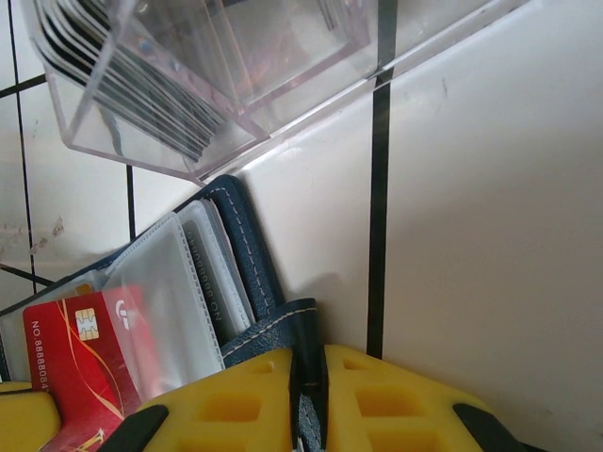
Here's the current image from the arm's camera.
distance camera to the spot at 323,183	9.1 cm
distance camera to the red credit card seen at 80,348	13.5 cm
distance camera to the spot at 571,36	6.1 cm
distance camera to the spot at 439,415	6.0 cm
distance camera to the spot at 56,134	17.0 cm
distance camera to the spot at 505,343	7.1 cm
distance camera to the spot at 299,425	9.5 cm
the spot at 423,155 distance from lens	7.7 cm
